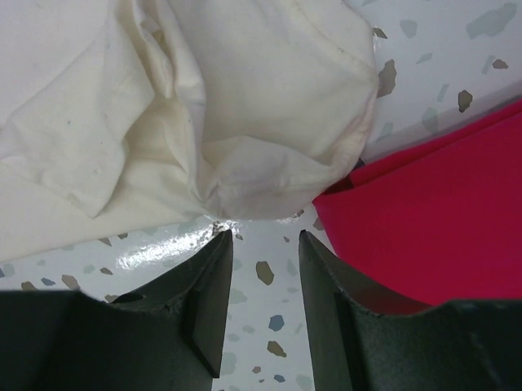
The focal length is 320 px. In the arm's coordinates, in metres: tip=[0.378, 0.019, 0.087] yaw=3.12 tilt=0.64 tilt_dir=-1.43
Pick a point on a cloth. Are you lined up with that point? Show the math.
Cloth: at (258, 75)
Spot straight below the gripper: (273, 213)
Gap right in the picture ≈ -0.013 m
Gap up in the picture ≈ 0.081 m
Picture right, in the arm's axes = (cos(yaw), sin(yaw)) = (cos(3.12), sin(3.12)) = (-1.000, 0.022)
Picture up, in the arm's axes = (-sin(yaw), cos(yaw)) = (-0.022, -1.000)
Move = gap right × picture right + gap up × picture up = -0.013 × (-1.000, 0.022) + 0.081 × (-0.022, -1.000) = (0.011, -0.081) m
Goal = tip + move = (0.378, 0.019) + (0.011, -0.081) = (0.389, -0.062) m
Length of the move = √(0.011² + (-0.081)²) = 0.082 m
Lined up (within 0.02 m)? 0.082 ≥ 0.02, so no
